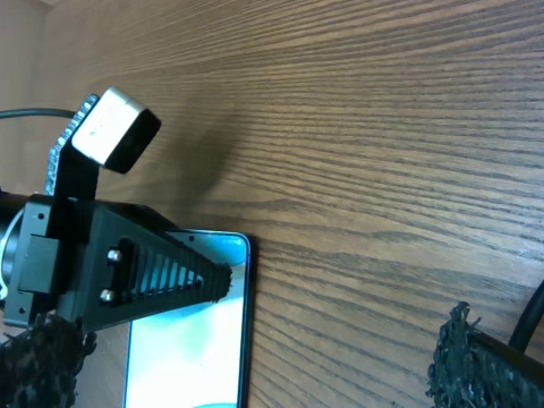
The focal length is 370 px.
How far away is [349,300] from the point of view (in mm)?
182

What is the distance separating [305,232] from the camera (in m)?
0.206

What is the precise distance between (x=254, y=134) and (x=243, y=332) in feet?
0.418

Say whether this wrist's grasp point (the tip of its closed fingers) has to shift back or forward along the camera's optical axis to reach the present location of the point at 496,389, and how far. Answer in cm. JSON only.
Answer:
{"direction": "back", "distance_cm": 2.1}

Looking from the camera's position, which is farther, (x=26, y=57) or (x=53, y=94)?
(x=26, y=57)

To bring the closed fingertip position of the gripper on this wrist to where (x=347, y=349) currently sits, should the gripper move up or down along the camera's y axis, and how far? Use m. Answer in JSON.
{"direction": "down", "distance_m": 0.036}

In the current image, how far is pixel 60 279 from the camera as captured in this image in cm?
18.1

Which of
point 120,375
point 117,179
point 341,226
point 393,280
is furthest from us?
point 117,179

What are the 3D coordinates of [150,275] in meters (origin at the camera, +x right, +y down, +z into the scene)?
(-0.070, 0.041, 0.209)

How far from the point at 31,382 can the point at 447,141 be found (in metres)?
0.163

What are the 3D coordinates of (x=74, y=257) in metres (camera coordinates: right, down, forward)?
(-0.104, 0.028, 0.189)

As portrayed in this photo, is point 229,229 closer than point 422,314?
No

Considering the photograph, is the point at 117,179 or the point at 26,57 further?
the point at 26,57

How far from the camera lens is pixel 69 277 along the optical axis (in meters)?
0.189

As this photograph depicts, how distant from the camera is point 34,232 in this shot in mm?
172

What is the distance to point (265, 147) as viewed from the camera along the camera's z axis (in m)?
0.237

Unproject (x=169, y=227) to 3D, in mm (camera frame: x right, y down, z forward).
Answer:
(-68, 15, 240)

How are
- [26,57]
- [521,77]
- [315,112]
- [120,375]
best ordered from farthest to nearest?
1. [26,57]
2. [120,375]
3. [315,112]
4. [521,77]

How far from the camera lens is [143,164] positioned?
14.11 inches

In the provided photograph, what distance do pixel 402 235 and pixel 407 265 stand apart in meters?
0.014

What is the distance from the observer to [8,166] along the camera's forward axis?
83.0 centimetres

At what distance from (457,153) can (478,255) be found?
1.67 inches

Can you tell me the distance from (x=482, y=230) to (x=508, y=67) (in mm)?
65

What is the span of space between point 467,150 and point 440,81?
1.36 inches

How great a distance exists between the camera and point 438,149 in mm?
160

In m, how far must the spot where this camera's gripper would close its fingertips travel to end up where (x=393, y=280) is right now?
0.093

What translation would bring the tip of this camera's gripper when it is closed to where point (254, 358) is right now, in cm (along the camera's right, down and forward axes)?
(-0.8, 5.9, 12.8)
